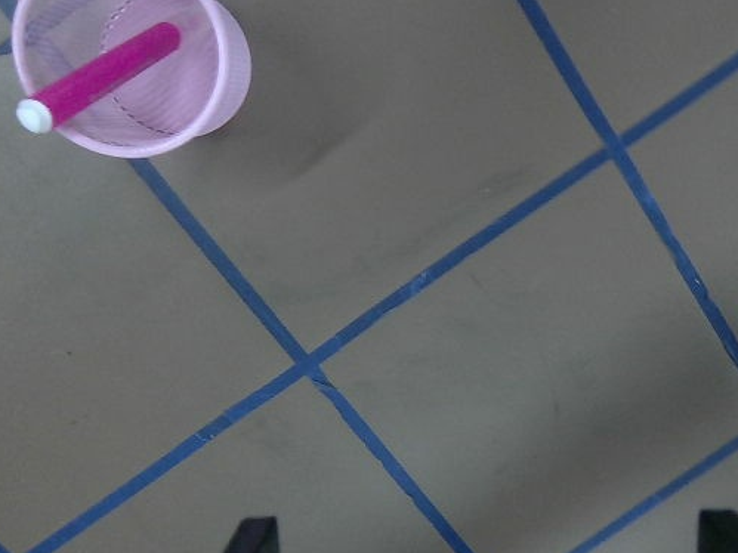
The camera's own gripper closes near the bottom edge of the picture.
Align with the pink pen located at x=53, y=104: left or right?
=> left
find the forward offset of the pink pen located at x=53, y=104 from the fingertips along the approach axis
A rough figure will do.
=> 14 centimetres
